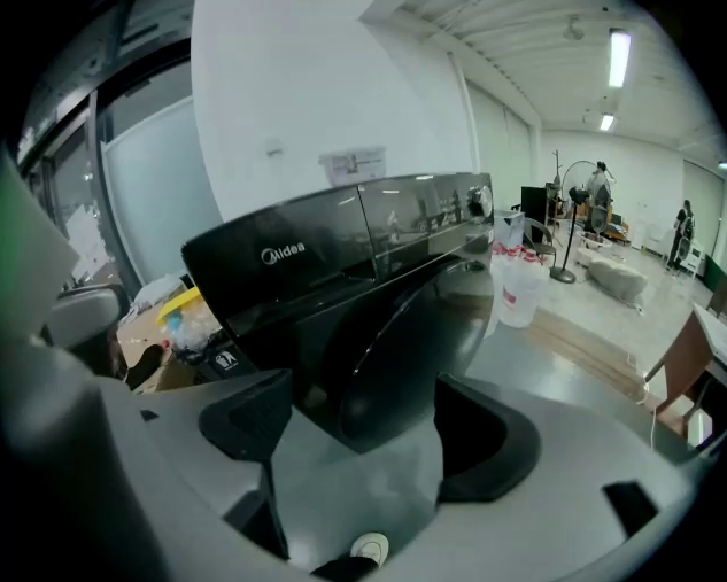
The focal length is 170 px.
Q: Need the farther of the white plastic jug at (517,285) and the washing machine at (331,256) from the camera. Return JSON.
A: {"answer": "white plastic jug"}
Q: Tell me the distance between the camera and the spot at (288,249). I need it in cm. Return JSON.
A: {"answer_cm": 17.5}
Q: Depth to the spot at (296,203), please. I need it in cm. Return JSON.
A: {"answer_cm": 16.3}
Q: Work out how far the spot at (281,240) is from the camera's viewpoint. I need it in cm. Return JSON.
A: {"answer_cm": 16.9}
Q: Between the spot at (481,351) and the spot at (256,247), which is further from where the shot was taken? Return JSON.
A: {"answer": "spot at (481,351)"}
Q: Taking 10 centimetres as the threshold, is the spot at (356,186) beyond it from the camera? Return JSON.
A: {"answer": true}
